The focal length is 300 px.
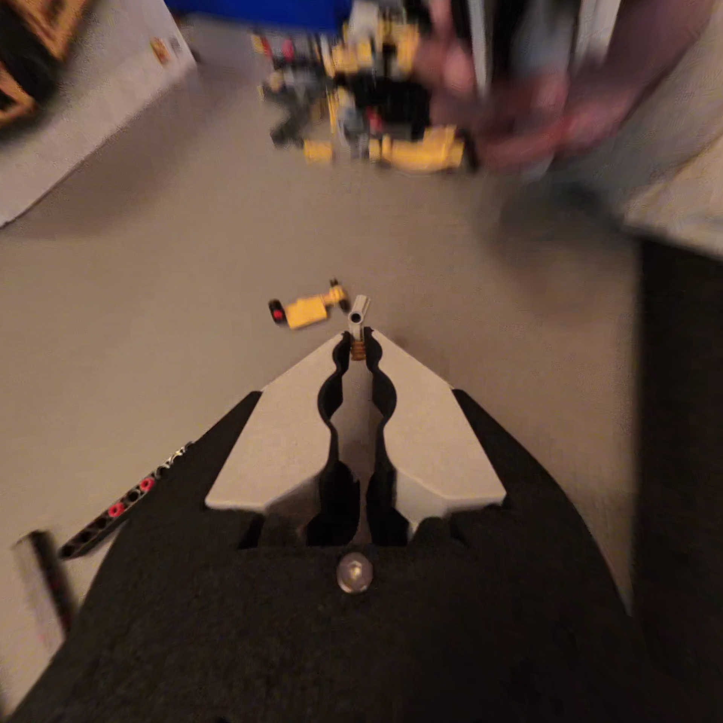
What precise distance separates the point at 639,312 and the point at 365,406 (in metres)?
0.185

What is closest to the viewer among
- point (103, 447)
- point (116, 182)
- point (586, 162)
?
point (103, 447)

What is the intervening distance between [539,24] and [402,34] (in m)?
0.205

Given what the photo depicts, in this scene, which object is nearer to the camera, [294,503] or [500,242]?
[294,503]

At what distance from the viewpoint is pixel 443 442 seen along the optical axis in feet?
0.256

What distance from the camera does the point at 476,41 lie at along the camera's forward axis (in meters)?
0.099

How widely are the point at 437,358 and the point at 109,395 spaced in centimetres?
19.2

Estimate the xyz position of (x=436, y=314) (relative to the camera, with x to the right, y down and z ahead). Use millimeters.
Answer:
(48, -30, 194)

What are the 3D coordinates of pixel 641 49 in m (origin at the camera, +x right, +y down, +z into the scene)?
(0.129, -0.144, 0.140)

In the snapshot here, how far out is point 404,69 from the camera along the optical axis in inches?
10.11

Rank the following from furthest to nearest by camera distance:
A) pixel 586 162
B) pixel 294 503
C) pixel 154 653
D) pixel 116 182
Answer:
1. pixel 116 182
2. pixel 586 162
3. pixel 294 503
4. pixel 154 653

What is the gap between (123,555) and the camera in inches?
2.17

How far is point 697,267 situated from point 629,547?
0.170 metres

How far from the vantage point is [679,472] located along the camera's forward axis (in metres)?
0.140

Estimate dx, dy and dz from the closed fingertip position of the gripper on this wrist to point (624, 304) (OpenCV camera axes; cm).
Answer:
(17.0, -2.2, 4.3)

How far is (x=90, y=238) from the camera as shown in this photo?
0.220m

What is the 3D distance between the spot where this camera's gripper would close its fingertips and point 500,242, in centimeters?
14.0

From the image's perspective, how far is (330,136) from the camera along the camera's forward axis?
26.9 cm

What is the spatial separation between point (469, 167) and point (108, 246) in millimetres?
285

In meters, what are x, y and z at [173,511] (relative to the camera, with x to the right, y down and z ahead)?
(-0.039, 0.031, 0.062)

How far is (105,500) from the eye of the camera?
15.2 centimetres

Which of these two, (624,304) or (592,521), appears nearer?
(592,521)

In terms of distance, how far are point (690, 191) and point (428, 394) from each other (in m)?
0.222

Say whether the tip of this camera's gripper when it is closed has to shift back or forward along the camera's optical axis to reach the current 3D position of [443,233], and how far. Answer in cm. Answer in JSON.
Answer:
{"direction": "forward", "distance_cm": 7.0}

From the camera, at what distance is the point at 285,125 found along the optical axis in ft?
0.844

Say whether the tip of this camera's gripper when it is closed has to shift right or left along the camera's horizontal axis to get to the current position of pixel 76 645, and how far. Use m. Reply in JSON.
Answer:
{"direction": "left", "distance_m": 0.042}

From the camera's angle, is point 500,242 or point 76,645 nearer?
point 76,645
